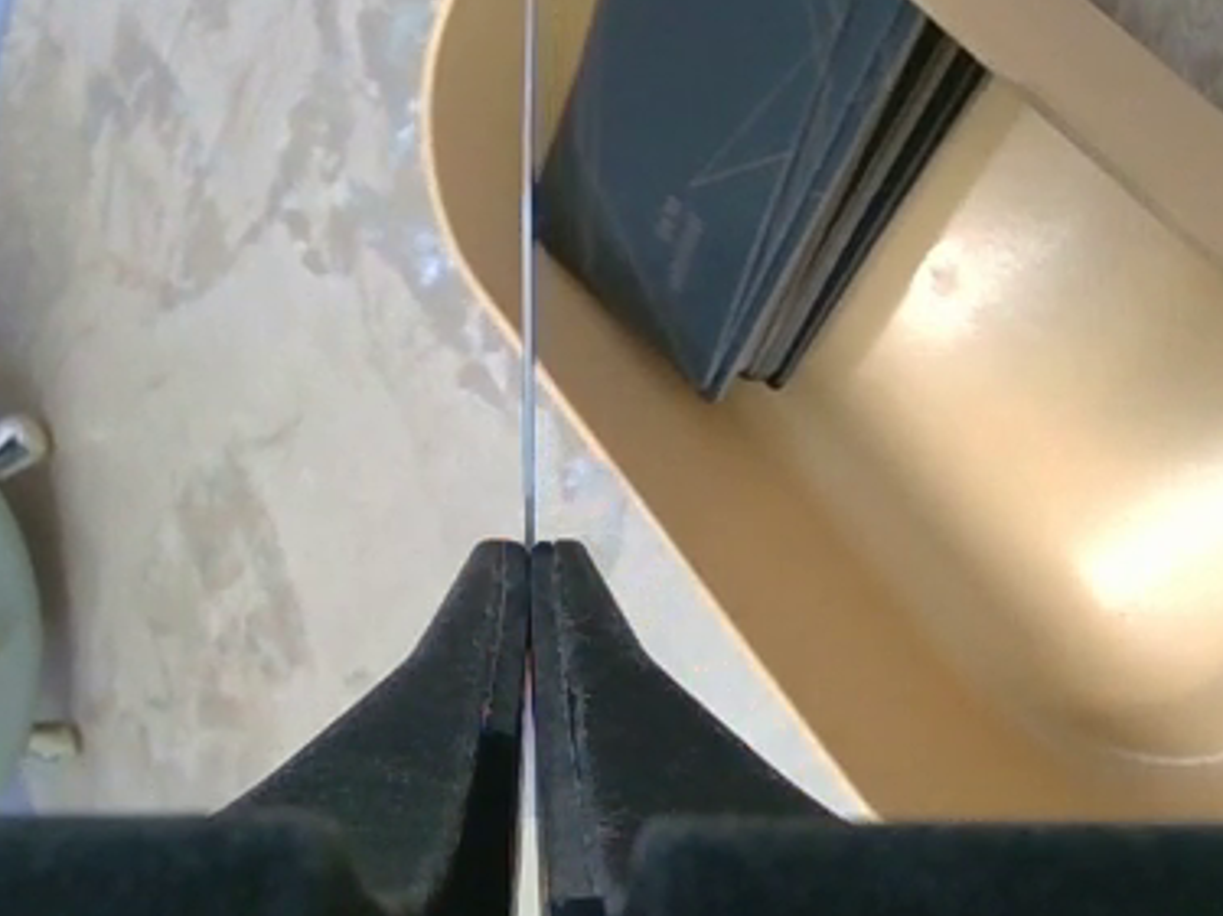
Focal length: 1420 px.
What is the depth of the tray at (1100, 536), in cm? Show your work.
Physical size ~ 10.4 cm
Edges: (700, 583), (1152, 55)
Size in pixels = sqrt((1152 - 700)**2 + (583 - 55)**2) = 695 px
Distance = focal length * physical size / size in pixels = 1420 * 10.4 / 695 = 21.2 cm
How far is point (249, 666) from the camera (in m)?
0.495
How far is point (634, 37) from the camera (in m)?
0.246
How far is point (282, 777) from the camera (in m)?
0.088
